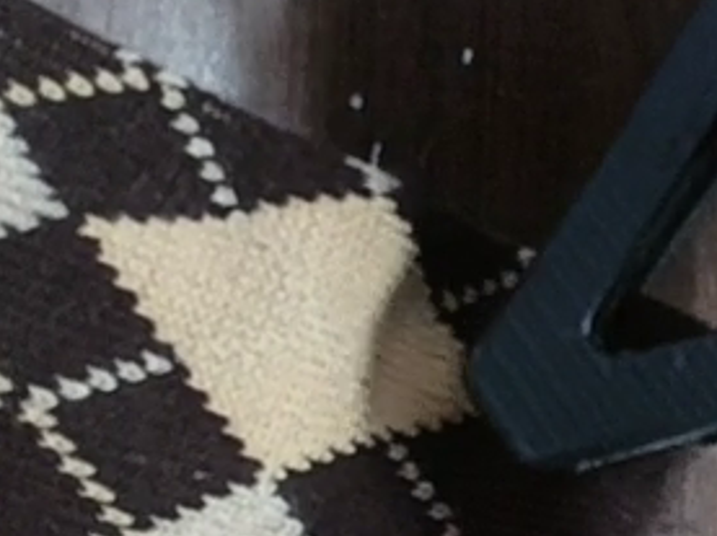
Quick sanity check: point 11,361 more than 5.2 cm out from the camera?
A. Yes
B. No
A
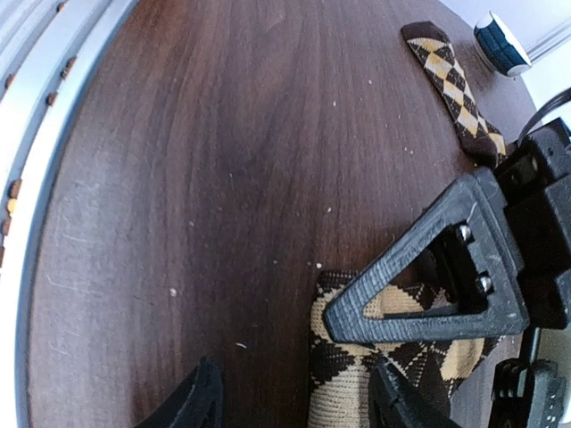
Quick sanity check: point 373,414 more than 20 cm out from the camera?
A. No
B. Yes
A
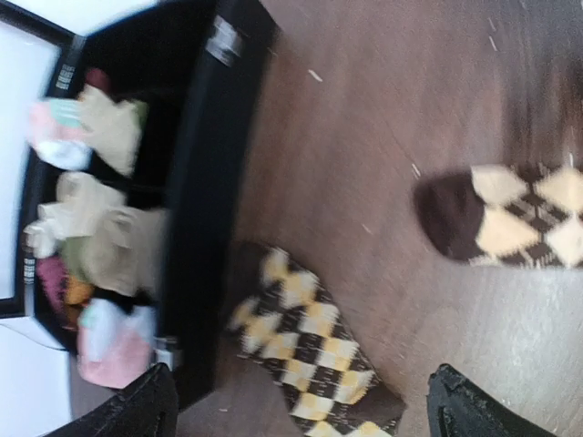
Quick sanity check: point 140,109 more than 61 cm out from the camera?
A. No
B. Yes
A
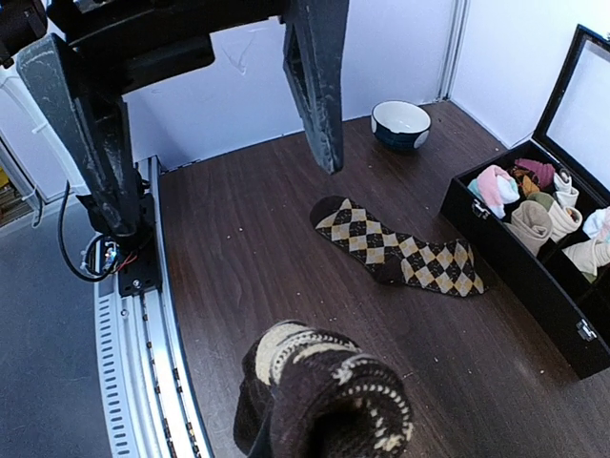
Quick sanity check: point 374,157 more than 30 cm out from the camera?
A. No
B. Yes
B
